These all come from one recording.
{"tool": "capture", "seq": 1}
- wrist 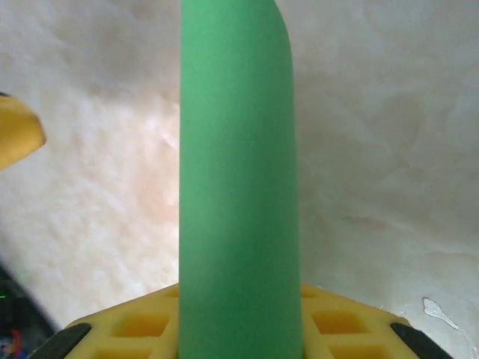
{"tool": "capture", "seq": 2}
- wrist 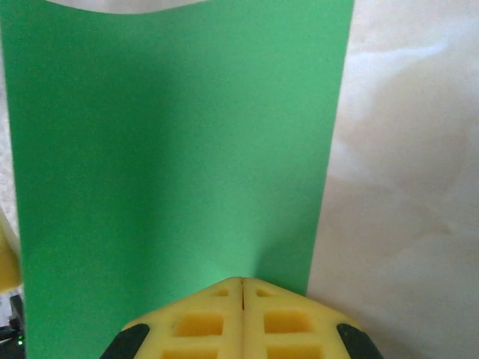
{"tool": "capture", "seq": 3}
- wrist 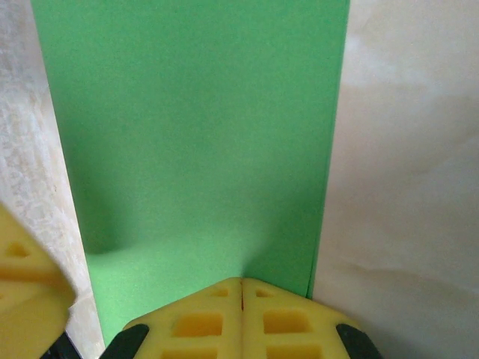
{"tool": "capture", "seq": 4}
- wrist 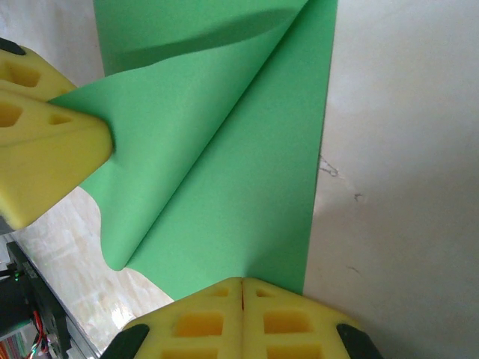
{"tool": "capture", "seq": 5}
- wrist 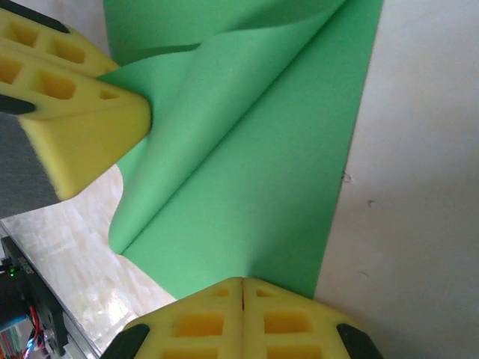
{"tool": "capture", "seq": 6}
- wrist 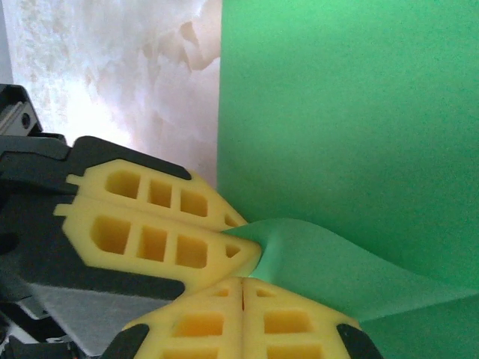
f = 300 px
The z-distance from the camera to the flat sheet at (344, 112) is 81 millimeters.
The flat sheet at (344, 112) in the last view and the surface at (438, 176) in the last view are 28 millimeters apart.
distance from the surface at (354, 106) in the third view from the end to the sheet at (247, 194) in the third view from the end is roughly 37 millimeters
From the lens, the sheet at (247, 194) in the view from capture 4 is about 83 millimeters away.
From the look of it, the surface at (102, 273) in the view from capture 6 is 73 millimeters from the camera.
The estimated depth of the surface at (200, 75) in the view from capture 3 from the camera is 82 millimeters.
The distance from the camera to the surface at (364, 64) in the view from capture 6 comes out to 75 millimeters.
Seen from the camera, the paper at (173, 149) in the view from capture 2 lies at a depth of 109 millimeters.
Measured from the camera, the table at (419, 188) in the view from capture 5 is 56 millimeters away.
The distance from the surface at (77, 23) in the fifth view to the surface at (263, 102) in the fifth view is 110 millimeters.
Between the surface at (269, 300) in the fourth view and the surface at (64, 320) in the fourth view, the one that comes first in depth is the surface at (269, 300) in the fourth view.
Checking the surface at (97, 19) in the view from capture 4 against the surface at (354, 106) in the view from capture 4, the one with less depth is the surface at (354, 106) in the view from capture 4.
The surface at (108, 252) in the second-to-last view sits 171 millimeters from the camera.
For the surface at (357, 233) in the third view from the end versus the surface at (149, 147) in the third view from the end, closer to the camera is the surface at (357, 233) in the third view from the end.
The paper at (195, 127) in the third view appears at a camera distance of 88 millimeters.
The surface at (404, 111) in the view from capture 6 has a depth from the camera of 70 millimeters.
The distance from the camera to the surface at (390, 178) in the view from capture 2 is 64 millimeters.
